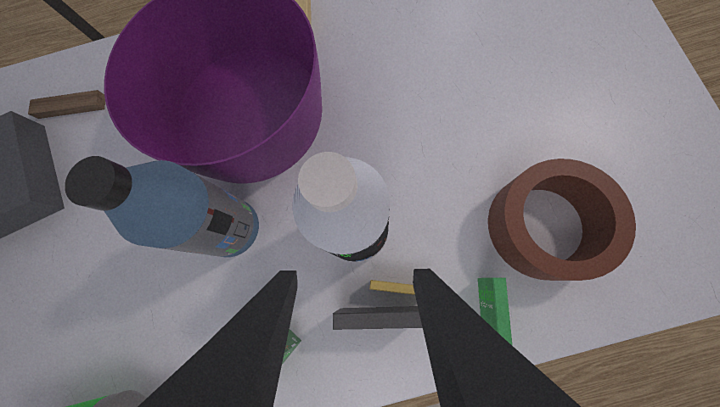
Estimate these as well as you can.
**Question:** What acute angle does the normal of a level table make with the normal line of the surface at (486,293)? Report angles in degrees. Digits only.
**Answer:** 90

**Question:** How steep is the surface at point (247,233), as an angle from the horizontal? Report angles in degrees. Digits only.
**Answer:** 90

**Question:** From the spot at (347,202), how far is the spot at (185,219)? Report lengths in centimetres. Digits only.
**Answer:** 13

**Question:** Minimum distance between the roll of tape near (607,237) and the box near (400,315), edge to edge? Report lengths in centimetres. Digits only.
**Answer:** 10

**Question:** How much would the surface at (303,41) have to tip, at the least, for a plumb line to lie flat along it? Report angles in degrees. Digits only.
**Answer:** 8

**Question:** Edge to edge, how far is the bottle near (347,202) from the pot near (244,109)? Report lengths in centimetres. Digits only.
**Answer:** 6

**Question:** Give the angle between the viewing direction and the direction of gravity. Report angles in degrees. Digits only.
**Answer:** 14

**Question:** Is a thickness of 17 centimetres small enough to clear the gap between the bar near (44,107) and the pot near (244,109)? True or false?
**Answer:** false

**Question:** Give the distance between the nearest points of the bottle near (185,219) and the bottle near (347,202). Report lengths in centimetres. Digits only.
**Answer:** 7

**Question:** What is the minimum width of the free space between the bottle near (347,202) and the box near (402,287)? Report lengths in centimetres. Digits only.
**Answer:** 2

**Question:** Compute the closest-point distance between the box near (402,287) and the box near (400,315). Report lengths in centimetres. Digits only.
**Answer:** 1

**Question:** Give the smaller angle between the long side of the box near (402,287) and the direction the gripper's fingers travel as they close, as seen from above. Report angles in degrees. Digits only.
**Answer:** 7

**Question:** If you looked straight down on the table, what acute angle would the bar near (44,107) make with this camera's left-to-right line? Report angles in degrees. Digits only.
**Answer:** 6

